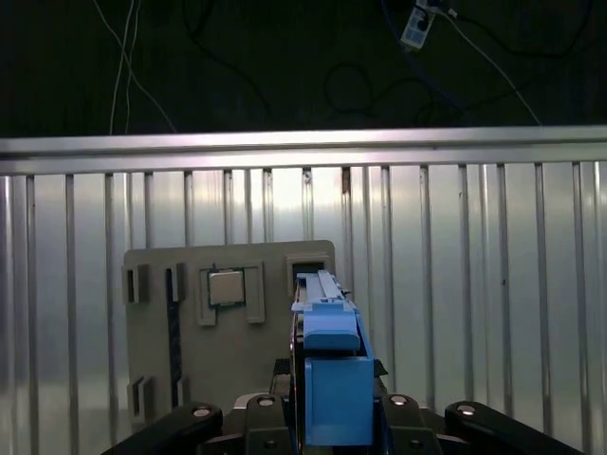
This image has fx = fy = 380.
Q: Along the viewing direction, how far away is the spot at (467, 378)? (in cm) A rough figure will do. Don't use digits.
A: thirty-eight centimetres
Q: Along the viewing direction, how far away is the spot at (358, 63)? (in cm) A rough figure will do. Don't use digits.
A: one hundred twenty-two centimetres
Q: Along the viewing direction, how far away is the spot at (159, 50)? (in cm) A rough figure will do. Don't use digits.
A: one hundred twenty-two centimetres
Q: Along the viewing direction, how far away is the spot at (251, 204)? (in cm) A rough figure will do. Don't use digits.
A: thirty-eight centimetres
Q: Along the viewing direction, how far away is the spot at (241, 216)? (in cm) A rough figure will do. Don't use digits.
A: thirty-eight centimetres
Q: Along the viewing direction, how far away is the spot at (64, 191)? (in cm) A rough figure will do. Don't use digits.
A: thirty-eight centimetres
Q: What's the camera's distance to the spot at (448, 245)? (in cm) A rough figure will do. Don't use digits.
A: thirty-nine centimetres
